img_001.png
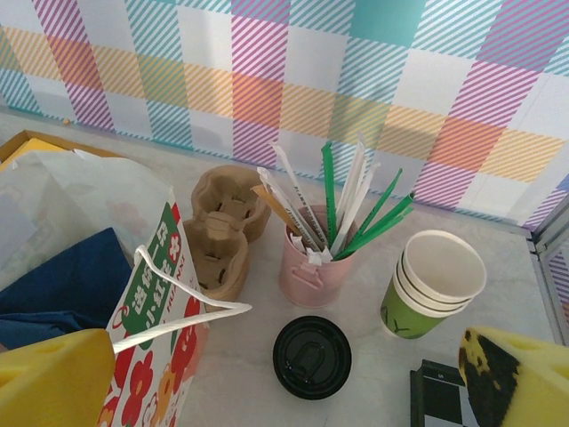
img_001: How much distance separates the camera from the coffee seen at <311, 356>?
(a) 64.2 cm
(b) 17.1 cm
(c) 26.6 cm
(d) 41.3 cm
(d)
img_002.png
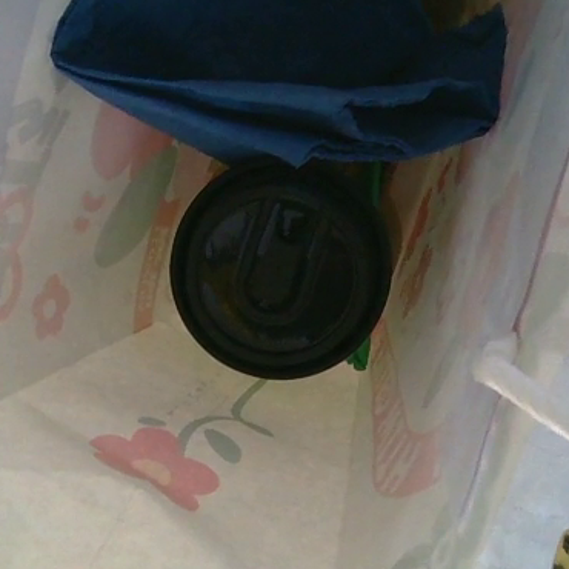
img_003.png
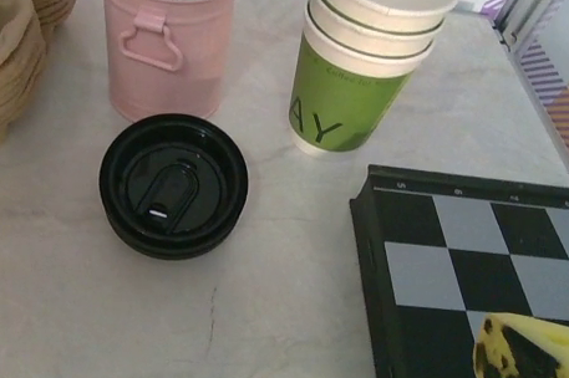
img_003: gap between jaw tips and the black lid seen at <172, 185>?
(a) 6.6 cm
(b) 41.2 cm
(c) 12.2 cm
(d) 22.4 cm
(d)
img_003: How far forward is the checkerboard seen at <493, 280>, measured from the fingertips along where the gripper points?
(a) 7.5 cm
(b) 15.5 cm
(b)
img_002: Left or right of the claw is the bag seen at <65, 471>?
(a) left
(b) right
(a)
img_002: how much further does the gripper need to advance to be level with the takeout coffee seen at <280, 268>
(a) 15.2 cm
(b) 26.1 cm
(a)
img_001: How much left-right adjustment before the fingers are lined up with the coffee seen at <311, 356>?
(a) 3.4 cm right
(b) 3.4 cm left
(a)
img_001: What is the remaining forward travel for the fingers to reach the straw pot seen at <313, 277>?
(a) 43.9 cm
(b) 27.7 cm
(b)
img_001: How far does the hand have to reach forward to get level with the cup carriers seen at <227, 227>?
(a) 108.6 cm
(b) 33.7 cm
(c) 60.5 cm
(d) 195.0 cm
(b)
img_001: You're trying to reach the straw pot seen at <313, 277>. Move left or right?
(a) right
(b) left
(a)
